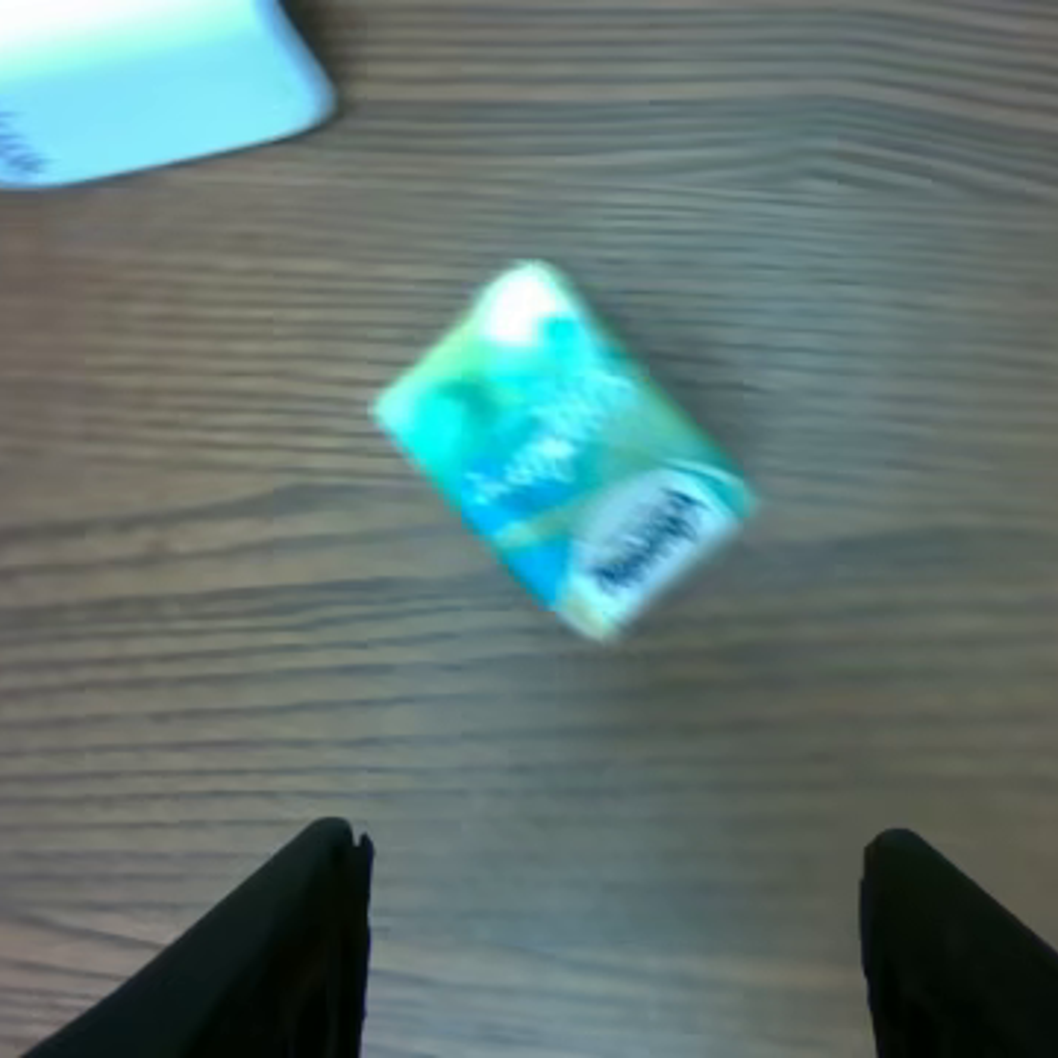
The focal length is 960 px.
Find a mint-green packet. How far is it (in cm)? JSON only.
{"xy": [568, 456], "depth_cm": 20.0}
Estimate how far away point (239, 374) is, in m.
0.236
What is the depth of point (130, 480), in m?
0.239
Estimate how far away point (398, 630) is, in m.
0.242
